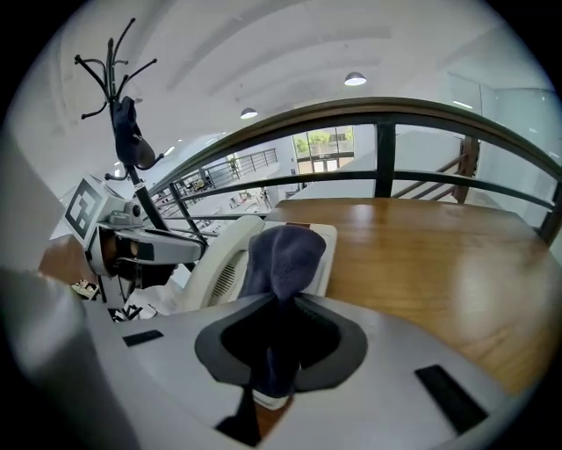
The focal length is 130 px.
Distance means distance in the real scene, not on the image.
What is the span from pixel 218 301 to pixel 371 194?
58.1 cm

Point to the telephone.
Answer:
(328, 249)

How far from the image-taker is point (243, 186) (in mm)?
614

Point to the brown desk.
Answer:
(422,256)

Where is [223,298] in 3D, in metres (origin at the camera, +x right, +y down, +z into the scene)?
(-0.076, 0.089, 0.147)

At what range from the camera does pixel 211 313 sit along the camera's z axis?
6.7cm

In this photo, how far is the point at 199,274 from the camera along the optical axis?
13.8 centimetres

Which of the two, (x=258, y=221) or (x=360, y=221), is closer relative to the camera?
(x=258, y=221)

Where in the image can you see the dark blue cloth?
[284,256]

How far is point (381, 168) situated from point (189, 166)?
93.3 centimetres

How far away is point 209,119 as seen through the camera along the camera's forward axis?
3.89 metres

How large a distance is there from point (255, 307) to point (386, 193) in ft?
1.71

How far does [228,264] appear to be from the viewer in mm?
168

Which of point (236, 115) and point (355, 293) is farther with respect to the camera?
point (236, 115)

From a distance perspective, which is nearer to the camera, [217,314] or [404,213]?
[217,314]

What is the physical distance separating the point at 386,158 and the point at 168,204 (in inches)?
70.04

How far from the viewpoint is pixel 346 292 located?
6.27 inches

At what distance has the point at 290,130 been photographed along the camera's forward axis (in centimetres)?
37.5

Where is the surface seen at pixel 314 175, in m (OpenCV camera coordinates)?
(0.113, -0.190, 0.461)

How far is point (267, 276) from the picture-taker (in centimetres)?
11.1
